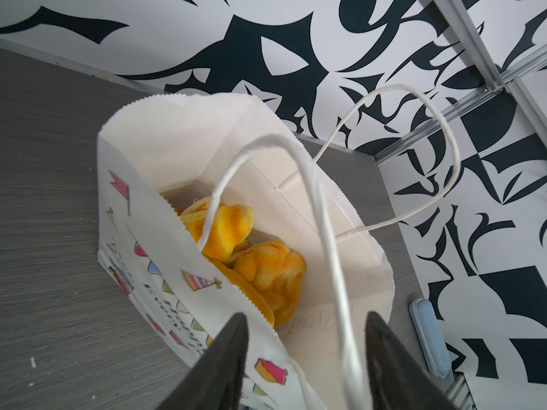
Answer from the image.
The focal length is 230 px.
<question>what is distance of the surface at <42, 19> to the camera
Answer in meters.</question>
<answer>0.363 metres</answer>
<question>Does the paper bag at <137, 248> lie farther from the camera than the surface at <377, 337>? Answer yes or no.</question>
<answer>Yes</answer>
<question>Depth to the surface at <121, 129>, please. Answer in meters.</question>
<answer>0.140 metres</answer>
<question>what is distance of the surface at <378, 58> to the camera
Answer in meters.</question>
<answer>0.487 metres</answer>
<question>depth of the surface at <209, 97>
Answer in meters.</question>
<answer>0.173 metres</answer>
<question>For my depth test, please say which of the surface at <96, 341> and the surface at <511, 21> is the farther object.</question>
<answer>The surface at <511, 21></answer>
